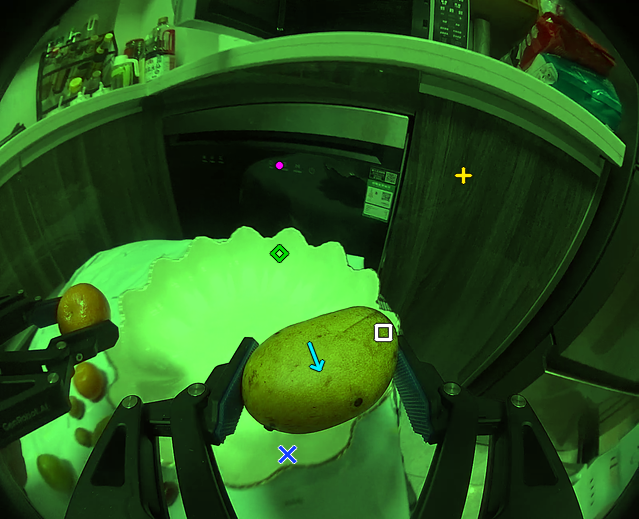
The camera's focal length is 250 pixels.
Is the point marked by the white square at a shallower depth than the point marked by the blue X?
yep
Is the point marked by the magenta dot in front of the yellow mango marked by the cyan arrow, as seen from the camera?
nope
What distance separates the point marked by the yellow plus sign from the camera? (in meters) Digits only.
0.285
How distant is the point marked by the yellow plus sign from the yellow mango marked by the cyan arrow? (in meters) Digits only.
0.334
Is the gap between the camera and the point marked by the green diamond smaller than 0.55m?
yep
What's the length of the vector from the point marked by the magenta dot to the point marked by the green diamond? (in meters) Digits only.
0.196
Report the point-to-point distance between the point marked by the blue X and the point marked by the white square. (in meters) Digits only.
0.125
